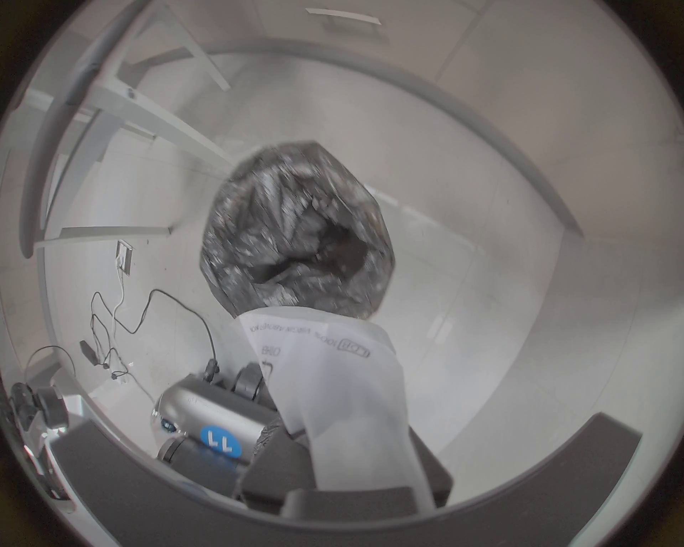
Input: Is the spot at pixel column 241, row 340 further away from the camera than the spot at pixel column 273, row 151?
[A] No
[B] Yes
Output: B
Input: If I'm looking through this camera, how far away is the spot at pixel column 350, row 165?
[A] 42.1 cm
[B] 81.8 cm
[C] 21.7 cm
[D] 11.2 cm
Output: A
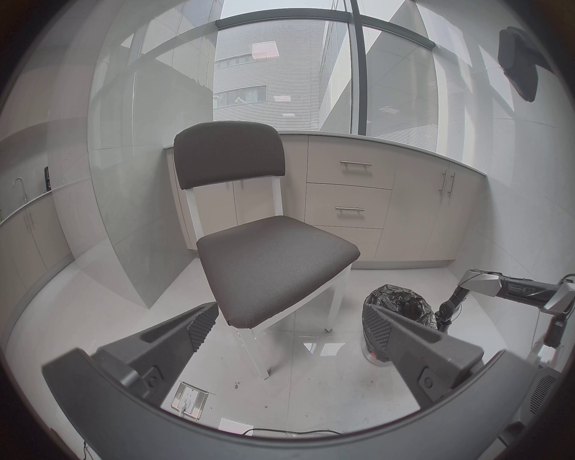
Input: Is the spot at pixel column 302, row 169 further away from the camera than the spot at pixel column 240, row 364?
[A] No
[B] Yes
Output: B
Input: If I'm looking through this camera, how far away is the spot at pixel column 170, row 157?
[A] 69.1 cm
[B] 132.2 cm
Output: A
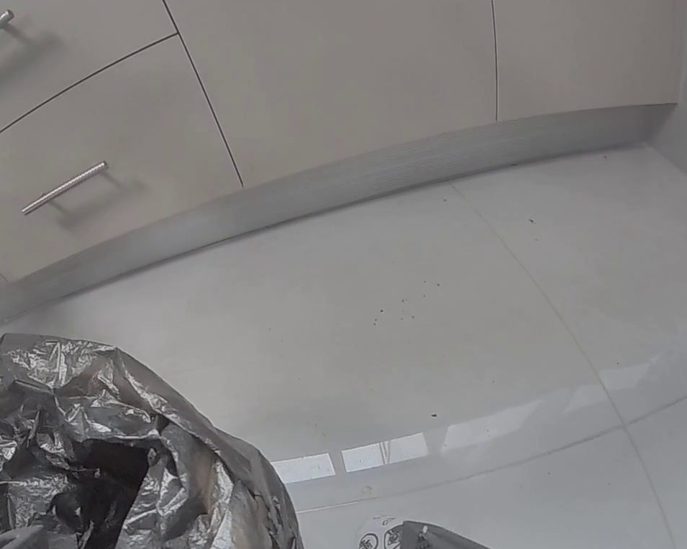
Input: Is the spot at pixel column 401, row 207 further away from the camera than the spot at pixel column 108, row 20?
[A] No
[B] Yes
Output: B
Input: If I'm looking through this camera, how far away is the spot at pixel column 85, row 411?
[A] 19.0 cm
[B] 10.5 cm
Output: B
